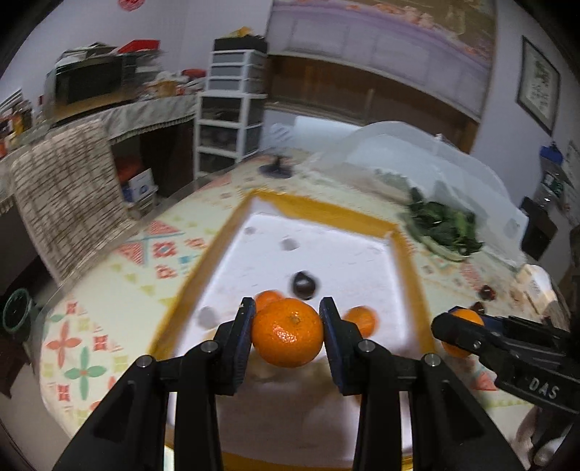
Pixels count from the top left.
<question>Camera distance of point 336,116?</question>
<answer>132.6 cm</answer>
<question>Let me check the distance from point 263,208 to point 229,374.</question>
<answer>28.9 cm</answer>
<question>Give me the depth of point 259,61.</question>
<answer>107.4 cm</answer>
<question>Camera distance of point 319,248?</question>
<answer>30.4 cm</answer>
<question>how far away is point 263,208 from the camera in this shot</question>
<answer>33.6 cm</answer>
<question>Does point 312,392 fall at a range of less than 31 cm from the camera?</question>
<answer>yes</answer>
